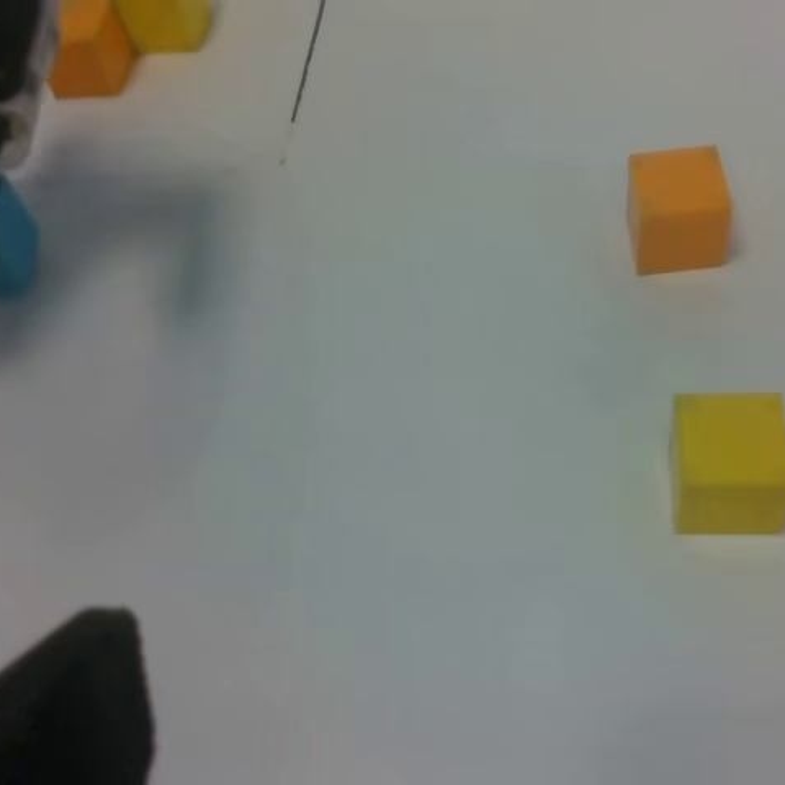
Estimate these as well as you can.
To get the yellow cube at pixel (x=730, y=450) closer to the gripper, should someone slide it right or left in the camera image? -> Left.
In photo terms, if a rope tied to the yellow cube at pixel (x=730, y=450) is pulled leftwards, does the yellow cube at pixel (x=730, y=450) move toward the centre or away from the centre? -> Toward the centre.
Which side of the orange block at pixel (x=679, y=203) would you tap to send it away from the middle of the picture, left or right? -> Left.
